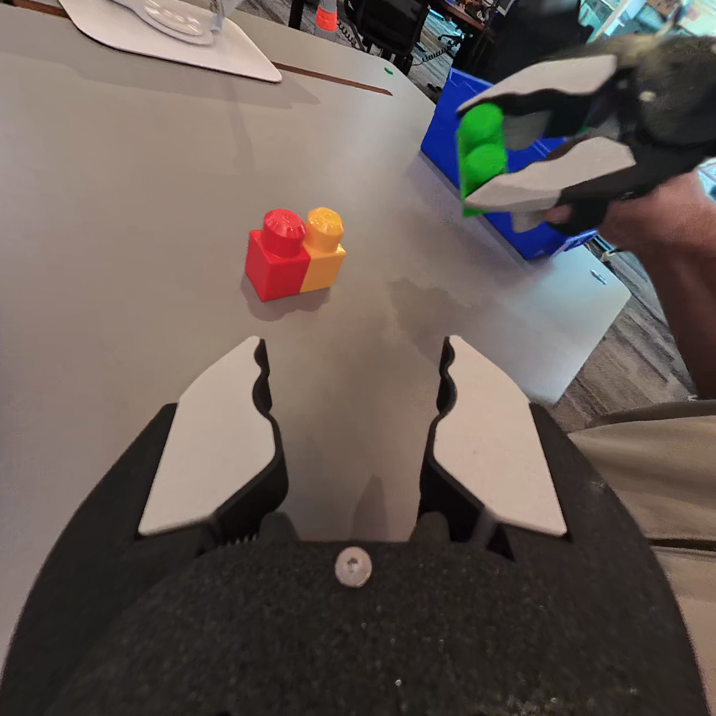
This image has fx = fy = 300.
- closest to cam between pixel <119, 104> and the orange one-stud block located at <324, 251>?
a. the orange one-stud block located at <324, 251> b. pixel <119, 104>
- a
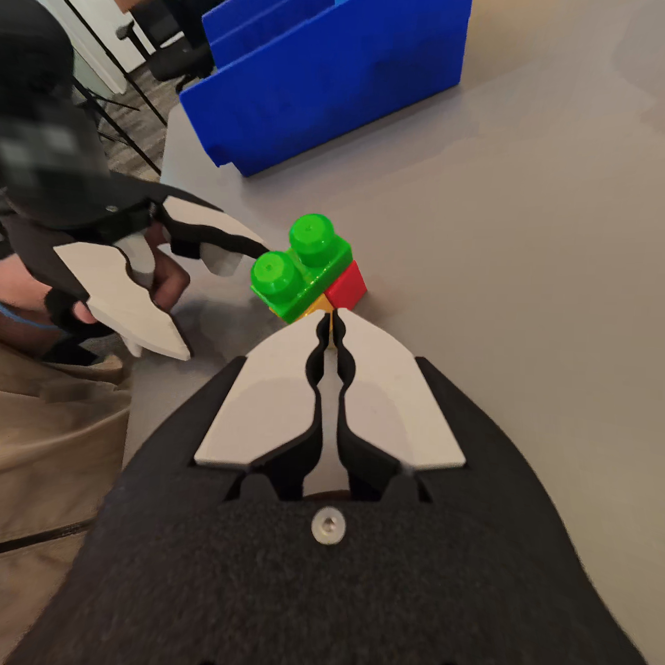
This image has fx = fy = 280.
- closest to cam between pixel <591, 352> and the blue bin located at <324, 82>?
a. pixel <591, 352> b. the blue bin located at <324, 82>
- a
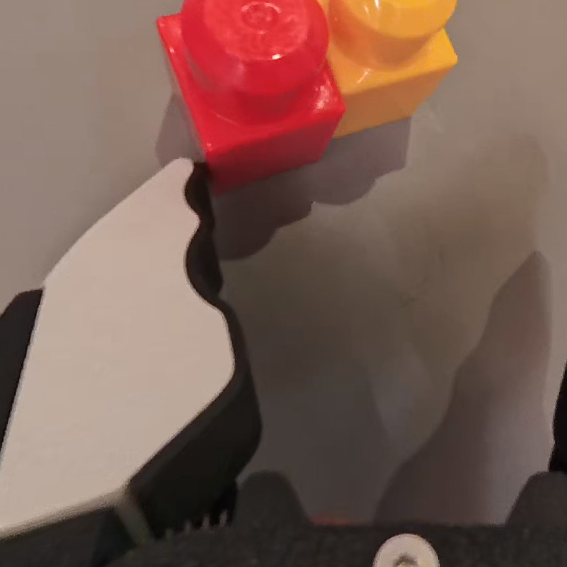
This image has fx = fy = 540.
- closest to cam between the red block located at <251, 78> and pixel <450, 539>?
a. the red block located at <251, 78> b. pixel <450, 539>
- b
